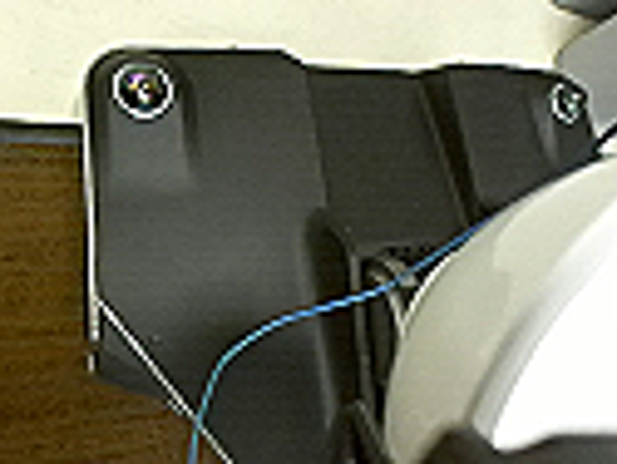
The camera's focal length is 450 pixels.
### Please tell me the depth of the point at (101,145) as seen from the camera. (Unit: centimeters) No need to be exact. Just the number.
41

### Please tell me the depth of the point at (338,254) as seen from the camera. (Unit: centimeters) No need to be exact. Just the number.
42

### Please tell me the depth of the point at (214,96) as seen from the camera. (Unit: centimeters) No need to be exact. Just the number.
46

